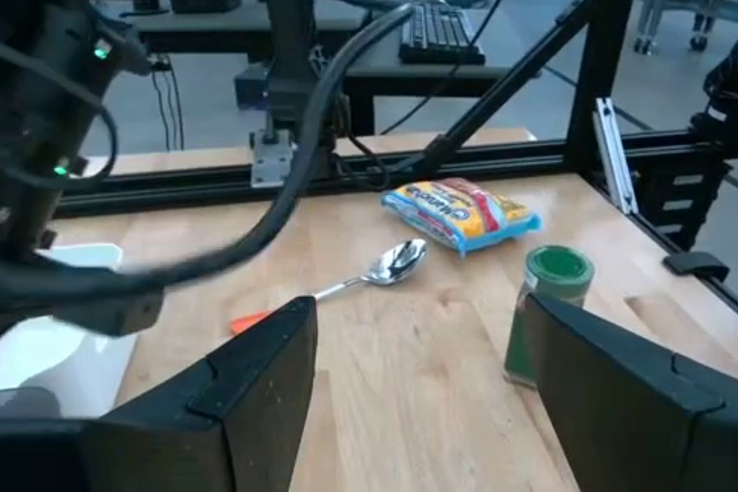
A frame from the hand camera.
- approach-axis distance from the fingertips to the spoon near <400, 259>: 34 centimeters.
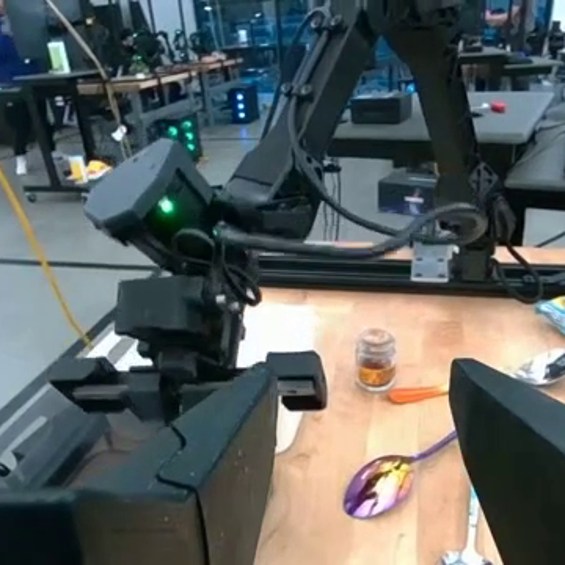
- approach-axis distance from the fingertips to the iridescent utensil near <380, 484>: 23 centimeters.
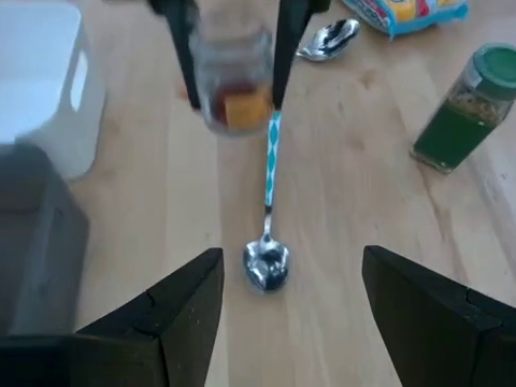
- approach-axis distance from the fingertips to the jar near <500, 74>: 15 centimeters.
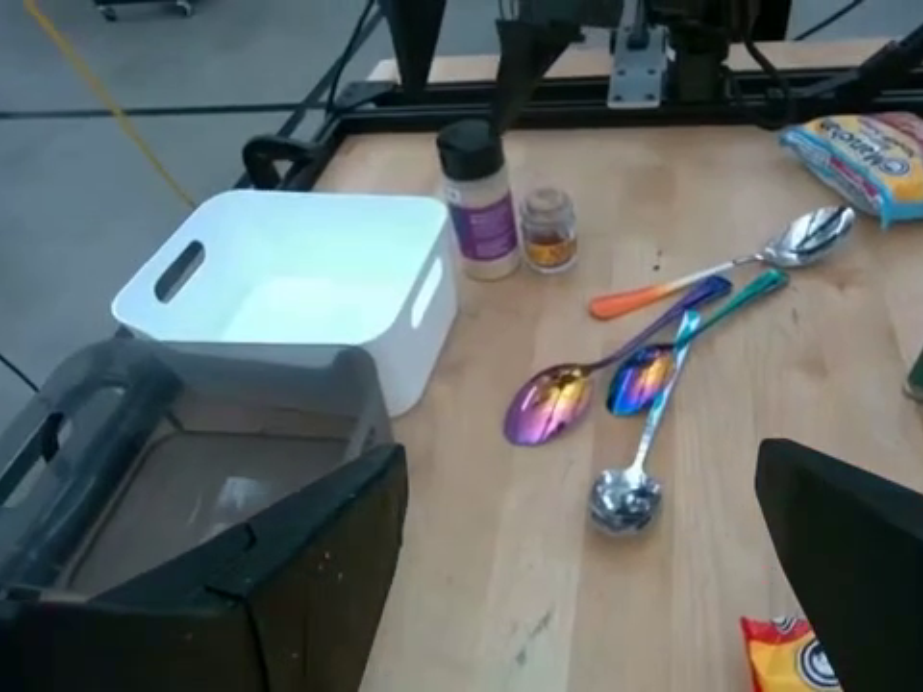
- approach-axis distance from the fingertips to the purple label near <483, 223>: 35 centimeters.
